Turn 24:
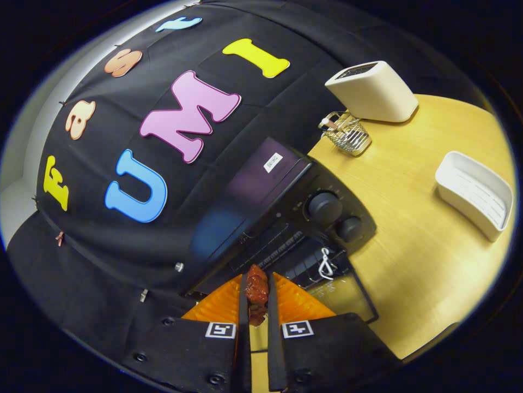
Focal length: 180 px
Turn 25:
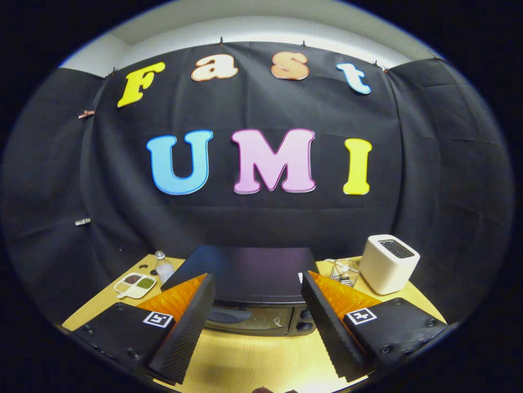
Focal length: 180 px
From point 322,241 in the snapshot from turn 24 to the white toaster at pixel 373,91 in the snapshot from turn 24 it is 36.2 cm.
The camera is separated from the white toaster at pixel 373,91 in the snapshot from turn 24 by 25.7 cm.
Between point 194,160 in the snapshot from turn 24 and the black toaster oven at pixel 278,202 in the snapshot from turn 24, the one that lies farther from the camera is point 194,160 in the snapshot from turn 24.
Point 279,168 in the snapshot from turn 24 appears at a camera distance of 21.5 cm.
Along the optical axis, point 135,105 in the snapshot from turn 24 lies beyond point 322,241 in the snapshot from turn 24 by 31.0 cm.
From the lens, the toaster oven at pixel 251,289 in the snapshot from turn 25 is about 29.7 cm away.
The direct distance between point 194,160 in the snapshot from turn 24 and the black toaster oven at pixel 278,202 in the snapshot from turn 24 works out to 59.0 cm.
